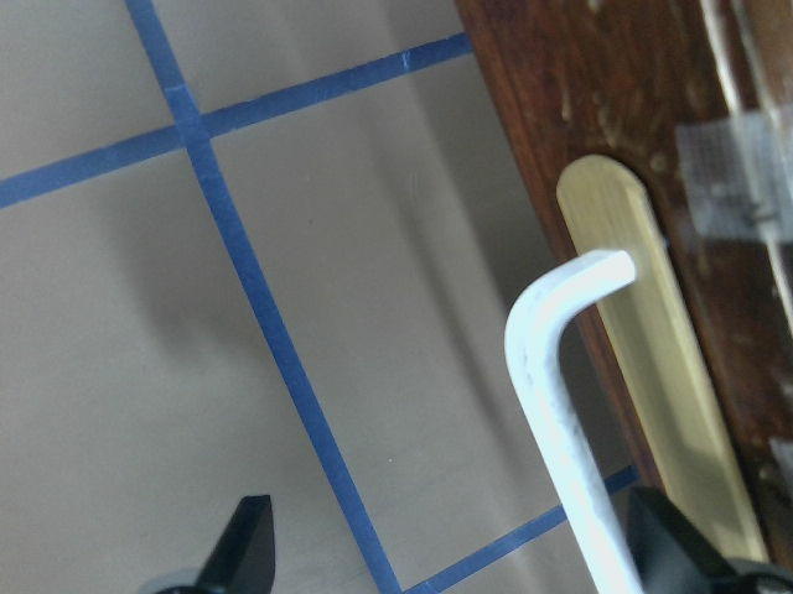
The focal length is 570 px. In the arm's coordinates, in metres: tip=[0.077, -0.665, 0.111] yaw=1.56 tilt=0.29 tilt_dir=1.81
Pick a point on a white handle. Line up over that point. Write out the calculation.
White handle: at (556, 408)
Where the gripper would land: (360, 413)
Offset right in the picture: about 0.023 m
Offset up in the picture: about 0.030 m
Picture right, in the arm's axes = (cos(yaw), sin(yaw)) = (cos(1.56), sin(1.56)) = (0.011, 1.000)
Picture up, in the arm's axes = (-sin(yaw), cos(yaw)) = (-1.000, 0.011)
Move = offset right * picture right + offset up * picture up = 0.023 * (0.011, 1.000) + 0.030 * (-1.000, 0.011) = (-0.030, 0.023) m
New position = tip + move = (0.077, -0.665) + (-0.030, 0.023) = (0.047, -0.642) m
Length of the move = sqrt((-0.030)^2 + 0.023^2) = 0.038 m
Already lined up (within 0.02 m)? 0.038 >= 0.02, so no
